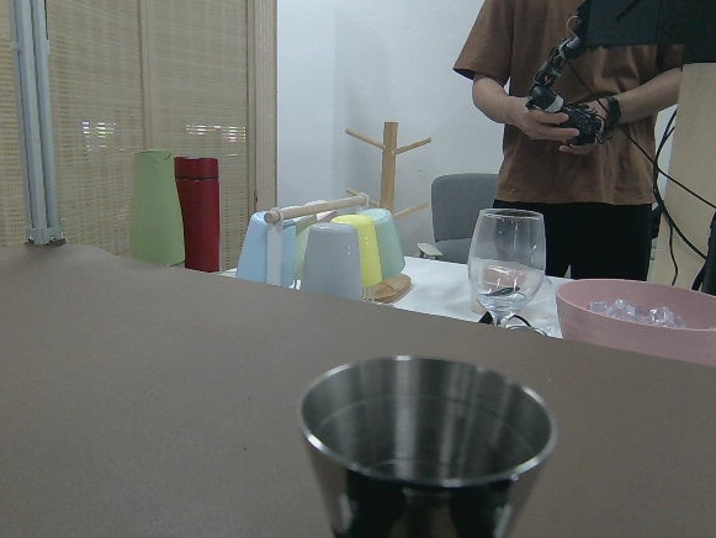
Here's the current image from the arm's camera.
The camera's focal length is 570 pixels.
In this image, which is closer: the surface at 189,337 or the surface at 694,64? the surface at 189,337
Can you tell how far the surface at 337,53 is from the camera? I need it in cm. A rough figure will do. approximately 262 centimetres
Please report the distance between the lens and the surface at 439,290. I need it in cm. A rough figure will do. approximately 103 centimetres
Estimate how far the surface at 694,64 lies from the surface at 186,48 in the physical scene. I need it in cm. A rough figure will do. approximately 131 centimetres
